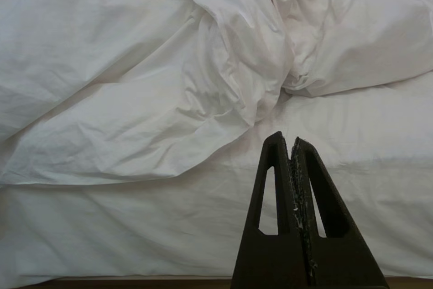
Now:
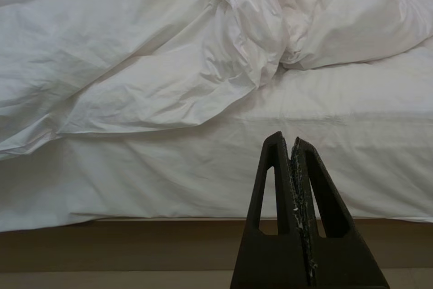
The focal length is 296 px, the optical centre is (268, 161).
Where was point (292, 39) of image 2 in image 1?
[297, 59]
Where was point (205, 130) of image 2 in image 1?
[185, 180]
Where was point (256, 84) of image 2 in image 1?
[250, 123]
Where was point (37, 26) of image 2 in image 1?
out of view
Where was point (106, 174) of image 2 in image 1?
[63, 228]
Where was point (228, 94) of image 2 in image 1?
[214, 136]
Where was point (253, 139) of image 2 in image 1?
[248, 190]
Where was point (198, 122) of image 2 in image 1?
[175, 172]
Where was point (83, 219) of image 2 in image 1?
[38, 281]
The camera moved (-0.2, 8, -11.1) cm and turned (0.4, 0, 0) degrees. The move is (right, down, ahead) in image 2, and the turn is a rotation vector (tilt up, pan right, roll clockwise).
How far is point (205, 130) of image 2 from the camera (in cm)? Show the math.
Same point in image 1: (185, 180)
Lens distortion: small
With the camera's turn undone = (185, 180) rotated by (-0.4, 0, 0) degrees = (185, 182)
Shift in y = 182 - 130 = 52 px
Pixels from centre = 182 - 161 = 21 px
Depth = (focal length · move down - pixels from centre · move ahead) / shift = (296 · 8 - 21 · (-11.1)) / 52 = (2368 - (-233.1)) / 52 = 2601.1 / 52 = 50.0 cm
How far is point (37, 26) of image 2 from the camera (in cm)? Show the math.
Same point in image 1: out of view, so can't triangulate
Depth ≈ 45.4 cm
